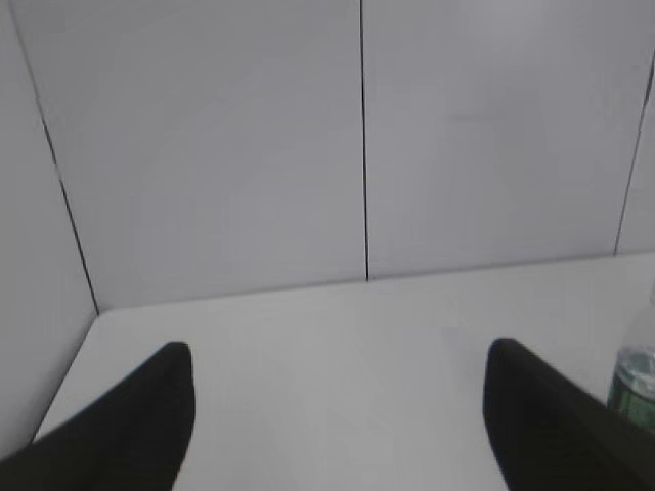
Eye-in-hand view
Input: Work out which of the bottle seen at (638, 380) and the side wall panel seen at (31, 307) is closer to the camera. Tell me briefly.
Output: The bottle, it seems.
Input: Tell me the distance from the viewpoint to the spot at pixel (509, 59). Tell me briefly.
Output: Roughly 65.0 cm.
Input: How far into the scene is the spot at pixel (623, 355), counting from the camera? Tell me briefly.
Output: That's 46.1 cm.
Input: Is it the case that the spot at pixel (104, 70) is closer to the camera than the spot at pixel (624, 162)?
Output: Yes
